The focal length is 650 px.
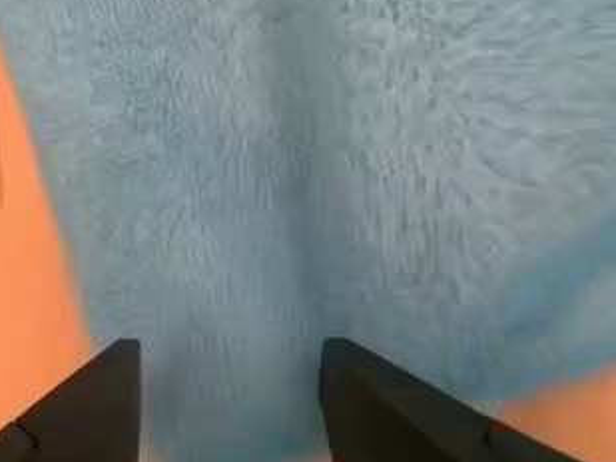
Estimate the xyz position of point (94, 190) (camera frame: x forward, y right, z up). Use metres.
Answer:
(0.128, -0.044, 0.009)

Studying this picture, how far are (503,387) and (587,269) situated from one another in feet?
0.078

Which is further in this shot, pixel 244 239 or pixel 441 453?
pixel 244 239

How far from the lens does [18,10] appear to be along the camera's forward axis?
132 mm

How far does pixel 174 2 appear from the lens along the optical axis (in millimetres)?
129

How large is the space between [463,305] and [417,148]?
0.095 ft

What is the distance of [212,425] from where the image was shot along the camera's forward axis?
12.1 centimetres

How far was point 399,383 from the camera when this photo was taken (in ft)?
0.294

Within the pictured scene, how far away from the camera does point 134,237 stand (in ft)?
0.413

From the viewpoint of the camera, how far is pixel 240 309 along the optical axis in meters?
0.123

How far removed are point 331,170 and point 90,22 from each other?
6.0 cm

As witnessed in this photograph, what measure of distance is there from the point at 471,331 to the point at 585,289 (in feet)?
0.062

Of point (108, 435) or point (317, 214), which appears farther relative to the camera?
point (317, 214)

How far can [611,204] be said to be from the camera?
0.117 metres

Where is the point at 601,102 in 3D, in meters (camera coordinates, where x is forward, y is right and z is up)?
(0.119, 0.048, 0.021)

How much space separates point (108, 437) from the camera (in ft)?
0.233

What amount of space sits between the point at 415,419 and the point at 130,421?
0.123 feet

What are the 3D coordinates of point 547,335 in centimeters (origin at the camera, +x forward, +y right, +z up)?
(11.7, 3.9, -1.8)

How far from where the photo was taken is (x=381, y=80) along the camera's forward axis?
123 millimetres

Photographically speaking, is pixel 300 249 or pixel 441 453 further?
pixel 300 249
